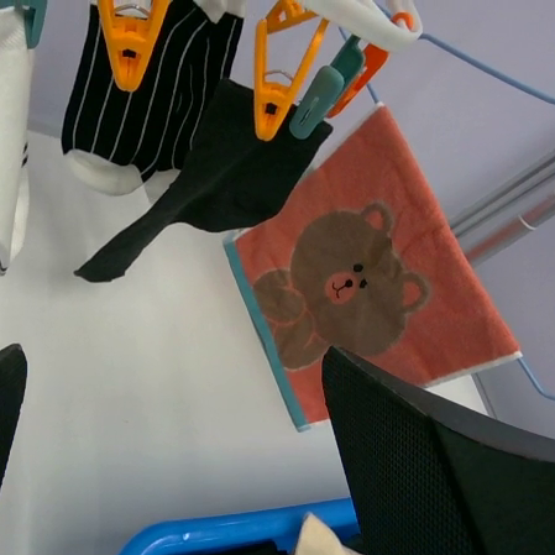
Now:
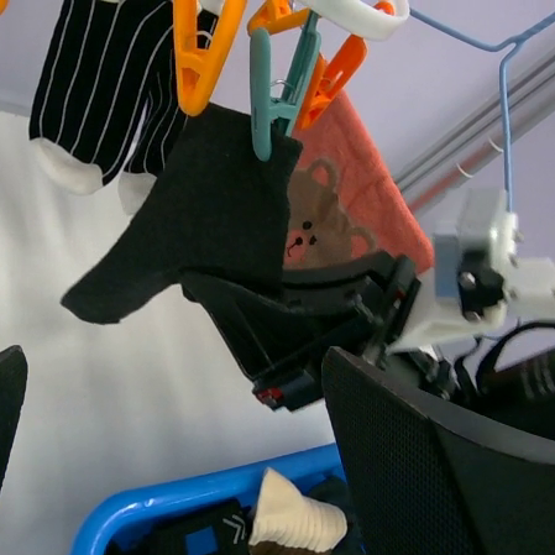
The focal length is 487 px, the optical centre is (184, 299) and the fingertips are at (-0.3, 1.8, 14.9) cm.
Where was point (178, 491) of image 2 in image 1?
[215, 527]
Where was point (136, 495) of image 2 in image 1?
[173, 527]
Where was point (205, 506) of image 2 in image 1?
[242, 546]
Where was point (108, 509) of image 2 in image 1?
[145, 540]
